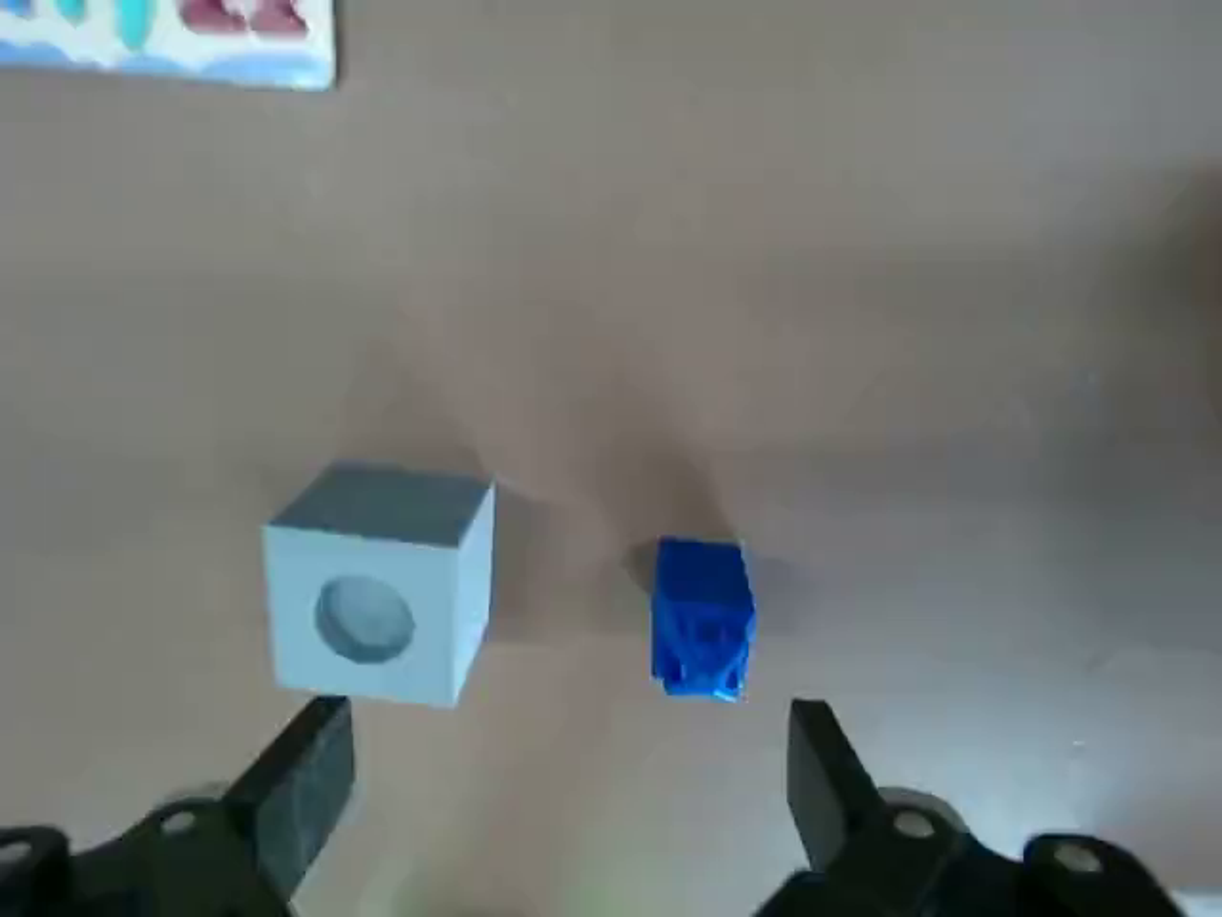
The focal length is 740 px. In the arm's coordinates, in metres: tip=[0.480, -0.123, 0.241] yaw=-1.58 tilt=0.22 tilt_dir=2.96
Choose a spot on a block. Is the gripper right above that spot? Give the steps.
Block: pixel (379, 554)
Going straight down, the gripper lands at: (623, 408)
Gap right in the picture ≈ -0.110 m
Gap up in the picture ≈ -0.050 m
Picture right, in the arm's axes = (cos(yaw), sin(yaw)) = (cos(-1.58), sin(-1.58)) = (-0.009, -1.000)
Picture up, in the arm's axes = (-sin(yaw), cos(yaw)) = (1.000, -0.009)
Move = gap right * picture right + gap up * picture up = -0.110 * (-0.009, -1.000) + (-0.050) * (1.000, -0.009) = (-0.049, 0.110) m
Target = tip + move = (0.480, -0.123) + (-0.049, 0.110) = (0.431, -0.013) m
Distance to move = sqrt((-0.049)^2 + 0.110^2) = 0.120 m
Lined up (within 0.02 m)? 0.120 >= 0.02, so no
